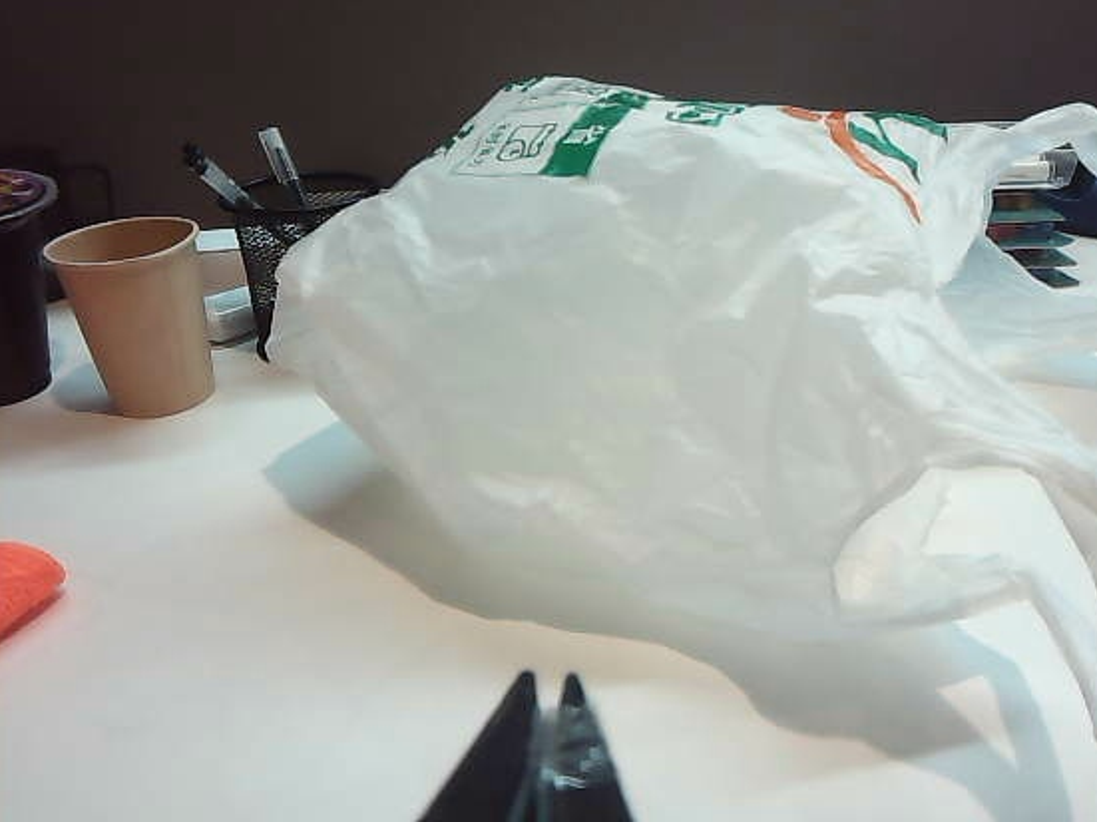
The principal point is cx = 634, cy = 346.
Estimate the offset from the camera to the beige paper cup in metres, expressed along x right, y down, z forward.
(-0.255, -0.016, 0.467)
